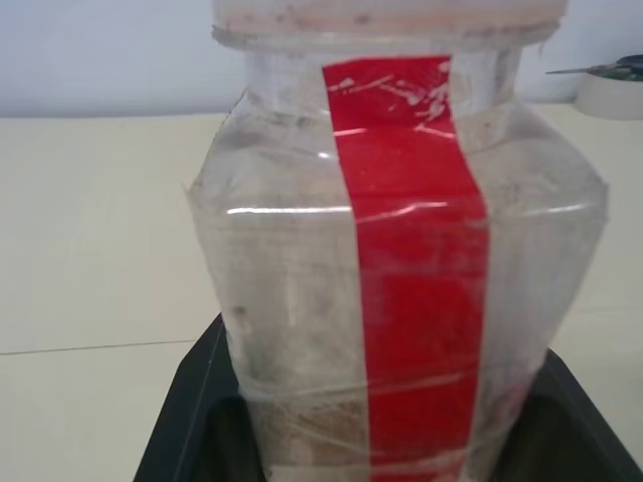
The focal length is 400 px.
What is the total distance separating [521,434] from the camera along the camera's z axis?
6.6 centimetres

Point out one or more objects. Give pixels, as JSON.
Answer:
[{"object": "red label strip", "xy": [418, 272]}]

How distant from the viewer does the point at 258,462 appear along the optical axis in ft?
0.22

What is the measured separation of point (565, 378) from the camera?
0.07 meters

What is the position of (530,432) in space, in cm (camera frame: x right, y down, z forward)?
(3.5, 3.2, 6.5)

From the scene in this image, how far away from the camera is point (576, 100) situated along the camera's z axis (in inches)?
20.98

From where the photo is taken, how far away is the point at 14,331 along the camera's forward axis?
0.707 feet

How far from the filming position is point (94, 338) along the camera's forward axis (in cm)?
21.1

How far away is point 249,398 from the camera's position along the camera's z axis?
0.203ft

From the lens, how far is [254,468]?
0.07 m

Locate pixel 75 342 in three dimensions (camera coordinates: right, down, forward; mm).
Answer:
(-131, 54, 209)
